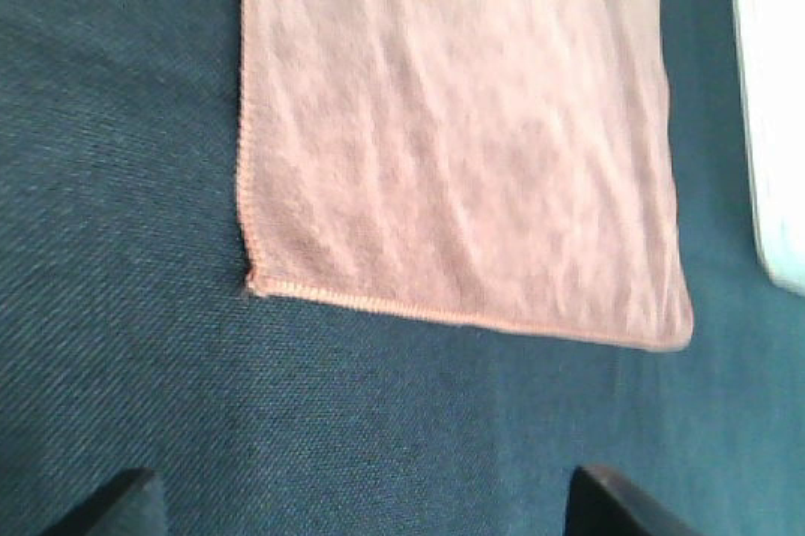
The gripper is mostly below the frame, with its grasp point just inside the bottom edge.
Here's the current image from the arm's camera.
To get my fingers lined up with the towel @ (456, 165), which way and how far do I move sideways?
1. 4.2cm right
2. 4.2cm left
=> 1. 4.2cm right
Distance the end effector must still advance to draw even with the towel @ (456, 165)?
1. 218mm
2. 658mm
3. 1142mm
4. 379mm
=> 1. 218mm
